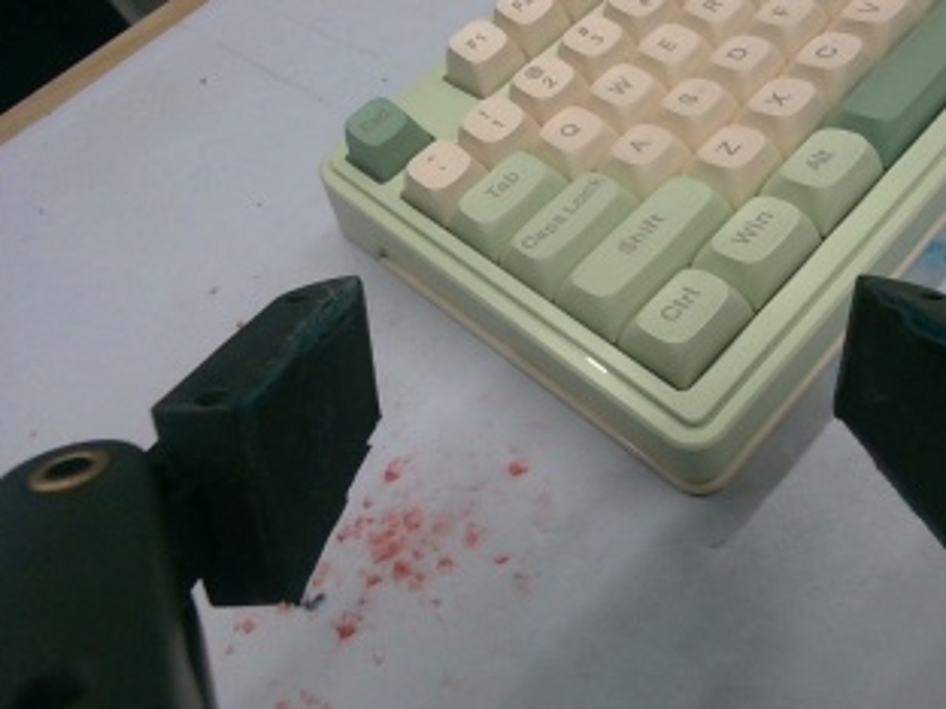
Question: how wide would u say the Ctrl key seen at (692, 322) is
I need it in centimeters.
Answer: 2.2

Question: need distance the green space bar seen at (892, 107) to the keyboard seen at (647, 171)
I need it in centimeters.
Answer: 5.5

Question: Find the depth of the Ctrl key seen at (692, 322). I need it in centimeters.
Answer: 12.7

